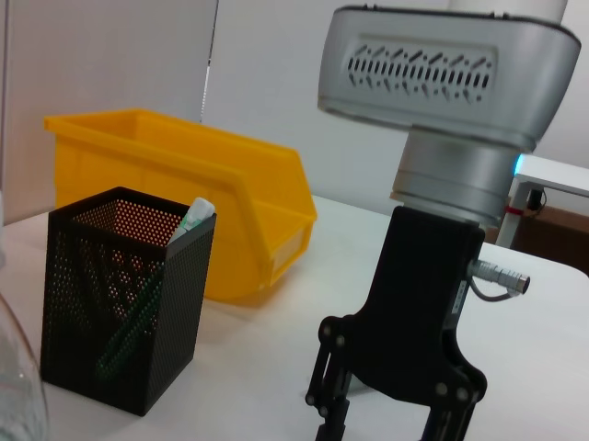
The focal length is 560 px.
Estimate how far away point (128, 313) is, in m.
0.312
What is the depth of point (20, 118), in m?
0.528
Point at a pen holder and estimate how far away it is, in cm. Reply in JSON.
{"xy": [125, 289], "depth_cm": 30.8}
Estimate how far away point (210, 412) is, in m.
0.343
